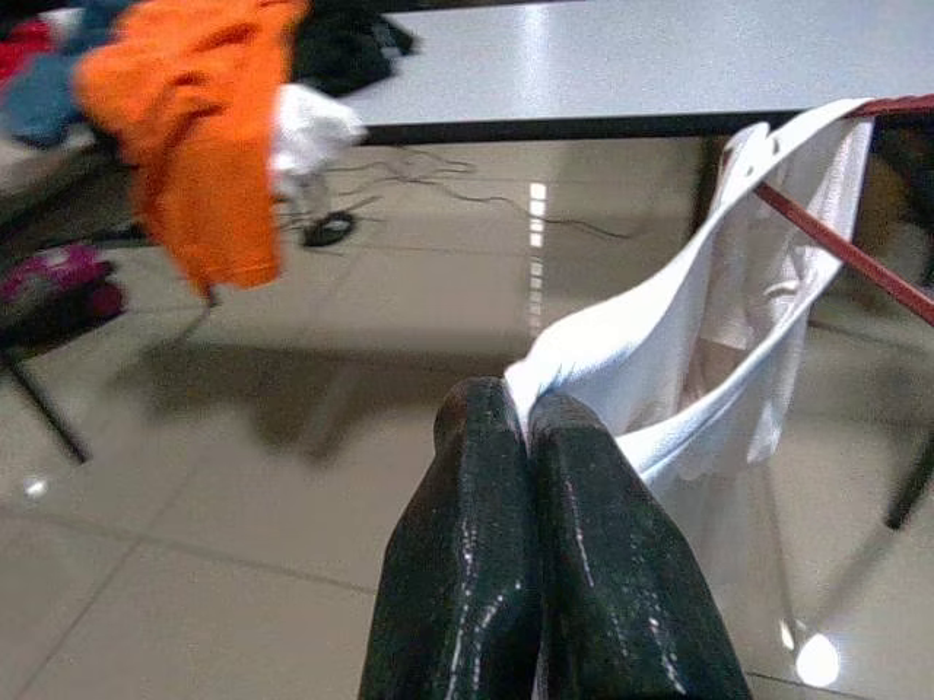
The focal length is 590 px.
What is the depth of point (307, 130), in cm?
64.9
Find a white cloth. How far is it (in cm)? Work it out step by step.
Position in the image: (315, 127)
Edge pixels: (276, 109), (326, 164)
Apparent size = √((326 - 276)² + (164 - 109)²) = 74 px
True size ≈ 7.8 cm
Depth = focal length × true size / apparent size = 590 × 7.8 / 74 = 62.2 cm
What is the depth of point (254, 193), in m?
0.651
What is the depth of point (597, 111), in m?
0.613
